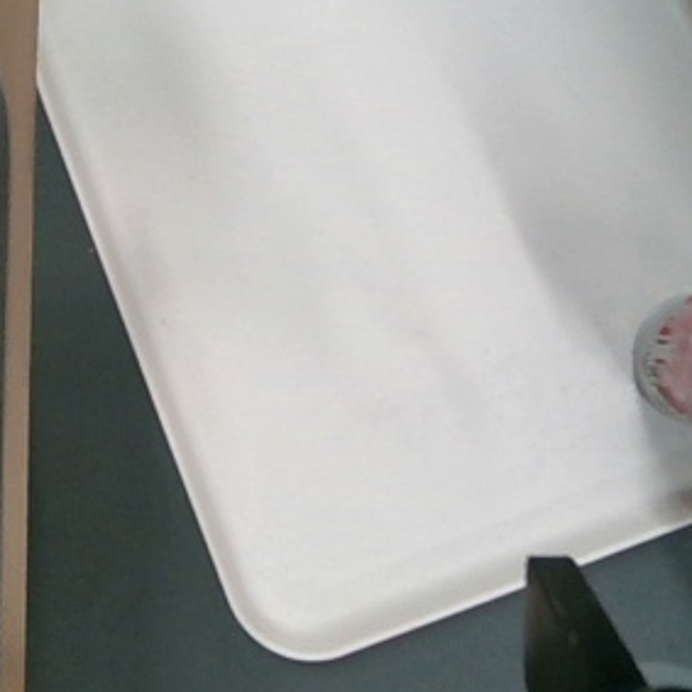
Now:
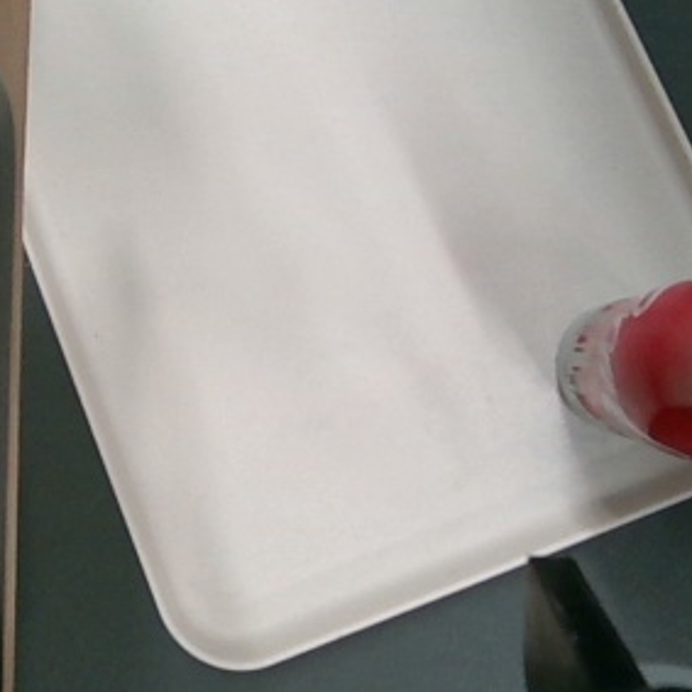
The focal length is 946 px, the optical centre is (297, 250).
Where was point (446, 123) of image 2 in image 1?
[520, 108]
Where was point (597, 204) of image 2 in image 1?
[677, 191]
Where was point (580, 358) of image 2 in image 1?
[664, 350]
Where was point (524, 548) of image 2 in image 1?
[599, 542]
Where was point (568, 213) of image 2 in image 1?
[646, 201]
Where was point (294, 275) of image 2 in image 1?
[364, 262]
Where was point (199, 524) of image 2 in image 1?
[267, 514]
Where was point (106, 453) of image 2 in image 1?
[173, 442]
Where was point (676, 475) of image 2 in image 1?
out of view
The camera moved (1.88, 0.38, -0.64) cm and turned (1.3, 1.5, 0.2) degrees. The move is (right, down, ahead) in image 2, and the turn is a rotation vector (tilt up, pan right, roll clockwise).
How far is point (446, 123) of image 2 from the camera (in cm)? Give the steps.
In image 1: (520, 108)
Lens distortion: small
Without the rotation = (520, 108) rotated by (-1.3, -1.5, -0.2) degrees = (493, 130)
Parallax in x = 493 - 446 = 47 px
Pixels from centre = 493 - 297 = 196 px
Depth = (focal length * move right - pixels from centre * move ahead) / parallax = (946 * 1.88 - 196 * (-0.64)) / 47 = (1778.48 - (-125.44)) / 47 = 1903.92 / 47 = 40.5 cm
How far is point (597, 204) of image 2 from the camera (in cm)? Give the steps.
In image 1: (677, 191)
Lens distortion: small
Without the rotation = (677, 191) rotated by (-1.3, -1.5, -0.2) degrees = (648, 212)
Parallax in x = 648 - 597 = 51 px
Pixels from centre = 648 - 297 = 351 px
Depth = (focal length * move right - pixels from centre * move ahead) / parallax = (946 * 1.88 - 351 * (-0.64)) / 51 = (1778.48 - (-224.64)) / 51 = 2003.12 / 51 = 39.3 cm
